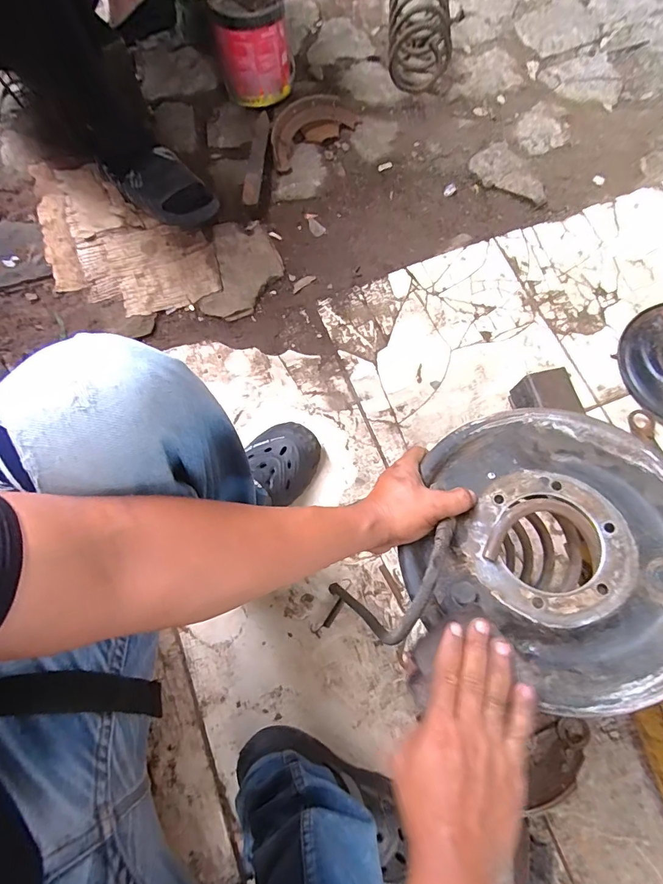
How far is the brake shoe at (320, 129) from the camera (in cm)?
92.4
